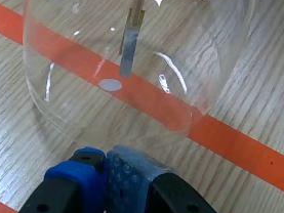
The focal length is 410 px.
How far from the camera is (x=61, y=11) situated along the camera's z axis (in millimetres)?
243

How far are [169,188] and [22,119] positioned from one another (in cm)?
10.5

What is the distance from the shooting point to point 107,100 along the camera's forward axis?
0.209 meters

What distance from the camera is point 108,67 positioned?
22.3 centimetres

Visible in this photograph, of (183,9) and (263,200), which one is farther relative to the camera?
(183,9)

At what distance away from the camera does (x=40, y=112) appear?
0.197 metres

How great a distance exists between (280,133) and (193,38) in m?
0.076

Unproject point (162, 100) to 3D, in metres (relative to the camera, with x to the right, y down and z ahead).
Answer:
(0.010, -0.003, 0.218)

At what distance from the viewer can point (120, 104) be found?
209 millimetres

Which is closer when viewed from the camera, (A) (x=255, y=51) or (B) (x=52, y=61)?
(B) (x=52, y=61)

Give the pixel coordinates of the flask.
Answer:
(144,18)

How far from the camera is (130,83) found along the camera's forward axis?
220mm

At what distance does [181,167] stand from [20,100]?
8.7 cm

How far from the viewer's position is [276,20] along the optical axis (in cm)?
27.9

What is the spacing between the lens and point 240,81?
238mm

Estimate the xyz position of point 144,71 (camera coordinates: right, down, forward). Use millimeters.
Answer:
(0, -19, 228)

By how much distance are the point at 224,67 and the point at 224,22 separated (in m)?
0.039

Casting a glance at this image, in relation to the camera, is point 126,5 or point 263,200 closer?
point 263,200
